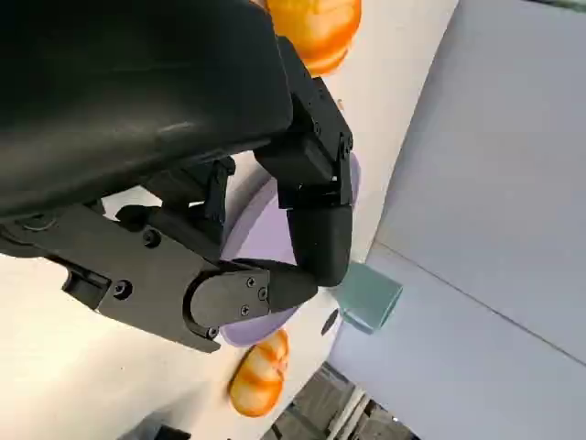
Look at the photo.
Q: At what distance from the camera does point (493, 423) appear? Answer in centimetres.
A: 61.4 centimetres.
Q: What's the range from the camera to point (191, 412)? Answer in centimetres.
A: 36.4 centimetres.
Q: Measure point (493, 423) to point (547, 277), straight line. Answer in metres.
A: 0.307 metres.
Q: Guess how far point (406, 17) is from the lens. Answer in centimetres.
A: 33.0 centimetres.
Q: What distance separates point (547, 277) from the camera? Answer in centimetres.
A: 47.7 centimetres.
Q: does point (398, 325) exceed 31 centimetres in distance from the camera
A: Yes.
